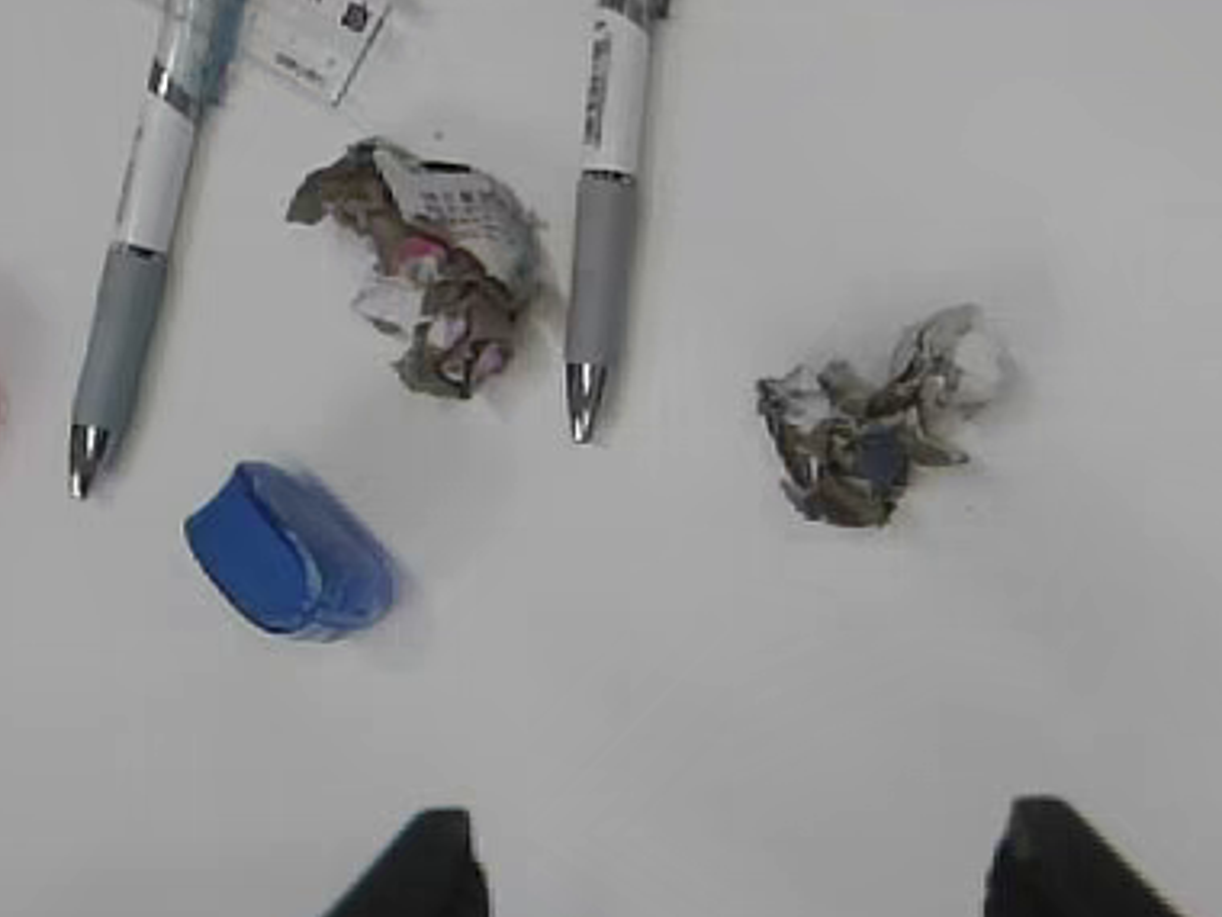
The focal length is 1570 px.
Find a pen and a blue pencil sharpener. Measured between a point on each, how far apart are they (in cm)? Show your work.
Pen: pixel (615, 120), depth ≈ 32.5 cm
Blue pencil sharpener: pixel (278, 545), depth ≈ 30.7 cm
Gap across the image ≈ 10.8 cm
Depth gap = 32.5 - 30.7 = 1.8 cm
Straight-line distance = √(gap across the image² + depth gap²) = √(10.8² + 1.8²) = 10.9 cm
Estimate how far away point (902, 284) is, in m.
0.324
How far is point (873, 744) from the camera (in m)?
0.324
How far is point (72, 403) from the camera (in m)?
0.353
